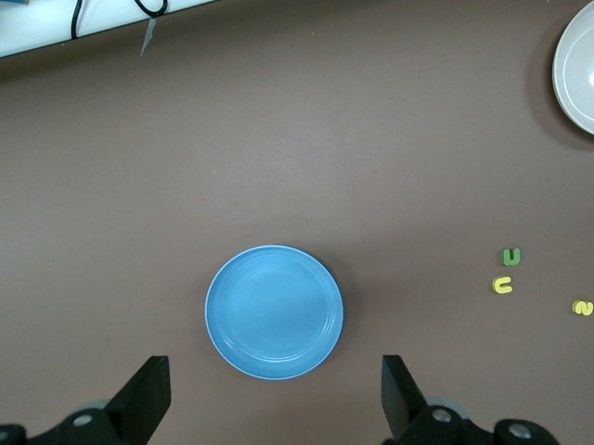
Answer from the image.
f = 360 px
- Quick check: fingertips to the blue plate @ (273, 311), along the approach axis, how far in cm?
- 36.0 centimeters
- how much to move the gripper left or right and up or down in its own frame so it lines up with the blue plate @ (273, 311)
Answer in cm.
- left 3.0 centimeters, down 9.5 centimeters
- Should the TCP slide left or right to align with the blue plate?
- left
